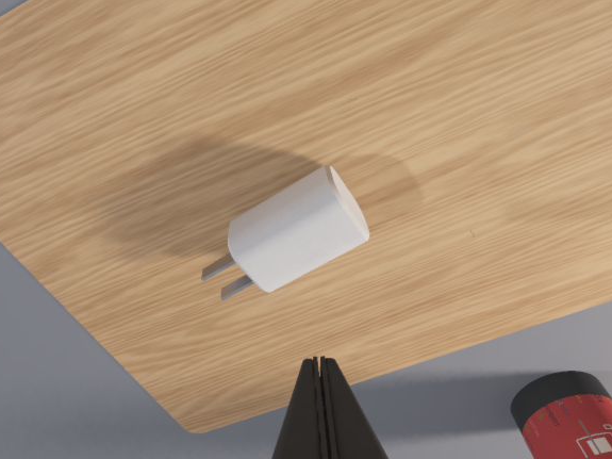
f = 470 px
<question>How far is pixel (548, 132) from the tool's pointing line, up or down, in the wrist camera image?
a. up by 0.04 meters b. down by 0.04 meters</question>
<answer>a.</answer>
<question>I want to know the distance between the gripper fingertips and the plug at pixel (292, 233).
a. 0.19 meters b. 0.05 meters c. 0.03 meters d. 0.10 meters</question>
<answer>b.</answer>
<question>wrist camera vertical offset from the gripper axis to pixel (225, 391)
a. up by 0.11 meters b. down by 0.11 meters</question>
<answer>b.</answer>
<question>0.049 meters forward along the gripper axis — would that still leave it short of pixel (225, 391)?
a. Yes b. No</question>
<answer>a.</answer>
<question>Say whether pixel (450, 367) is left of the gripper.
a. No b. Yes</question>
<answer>a.</answer>
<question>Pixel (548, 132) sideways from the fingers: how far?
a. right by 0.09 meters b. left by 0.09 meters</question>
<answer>a.</answer>
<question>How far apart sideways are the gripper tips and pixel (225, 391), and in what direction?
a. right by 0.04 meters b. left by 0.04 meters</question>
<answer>b.</answer>
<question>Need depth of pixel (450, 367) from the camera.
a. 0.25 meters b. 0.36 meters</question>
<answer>a.</answer>
